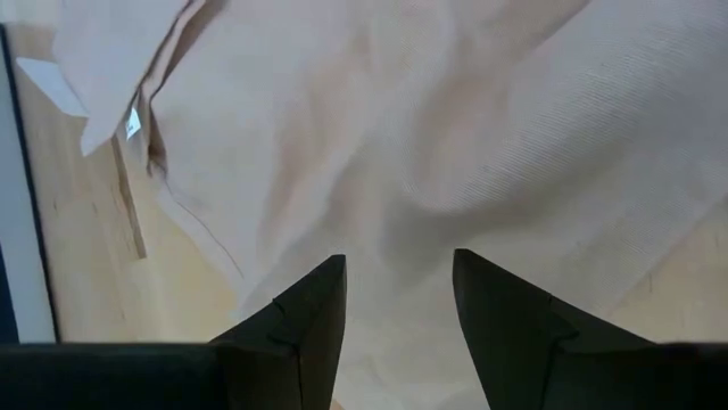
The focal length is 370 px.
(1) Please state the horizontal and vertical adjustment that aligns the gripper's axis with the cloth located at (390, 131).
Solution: left: 0.1 centimetres, then up: 3.4 centimetres
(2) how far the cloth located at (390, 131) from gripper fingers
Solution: about 6.3 centimetres
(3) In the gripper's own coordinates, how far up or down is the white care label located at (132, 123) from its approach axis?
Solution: up: 2.7 centimetres
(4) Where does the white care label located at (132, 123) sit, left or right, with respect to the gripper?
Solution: left
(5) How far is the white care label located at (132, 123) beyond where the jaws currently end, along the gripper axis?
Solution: about 14.2 centimetres
